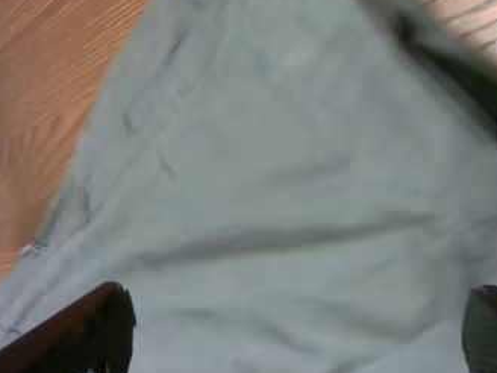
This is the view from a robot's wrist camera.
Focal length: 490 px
- range to the grey cloth located at 303,191 from gripper tips: 20.7 centimeters
